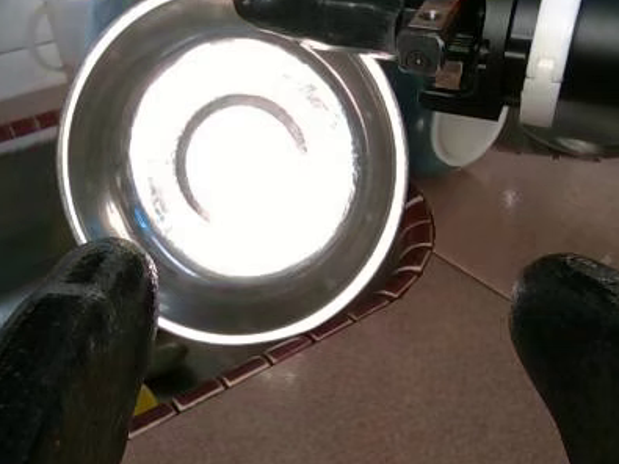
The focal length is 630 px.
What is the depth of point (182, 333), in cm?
27.2
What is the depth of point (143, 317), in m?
0.097
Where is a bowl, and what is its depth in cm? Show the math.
Location: (231, 148)
Edges: (75, 78), (381, 262)
Apparent span = sqrt((381 - 75)^2 + (262 - 78)^2) = 357 px
Real span: about 14.7 cm
Depth = focal length * real span / apparent span = 630 * 14.7 / 357 = 25.9 cm
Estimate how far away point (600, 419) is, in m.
0.078
